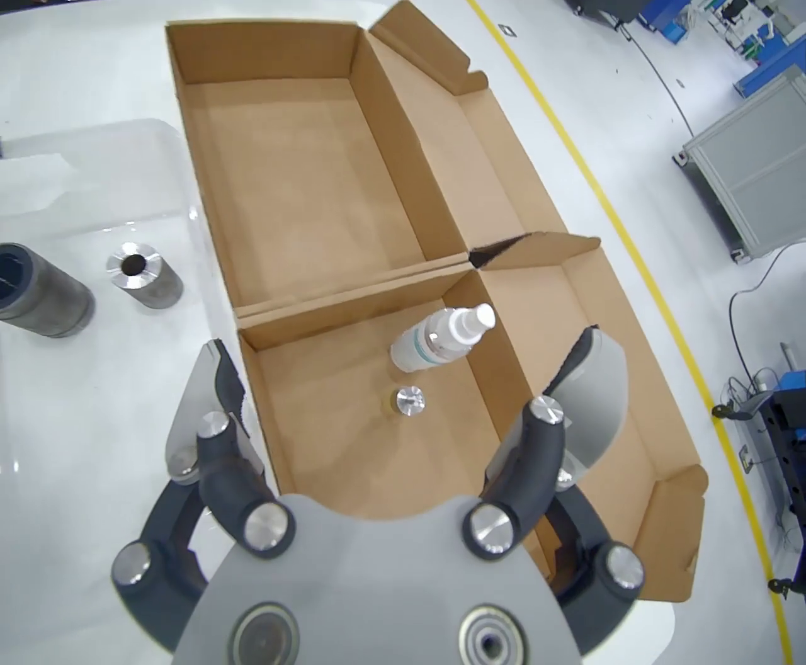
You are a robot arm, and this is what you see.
The vector from the cardboard box at column 362, row 172 to the grey metal cylinder at column 138, row 271 has a length of 25.0 cm.
The span of the grey metal cylinder at column 138, row 271 from edge to edge is 3.6 cm.
Along its longest axis, the grey metal cylinder at column 138, row 271 measures 5.8 cm.
Between the grey metal cylinder at column 138, row 271 and the cardboard box, the one closer to the camera is the grey metal cylinder.
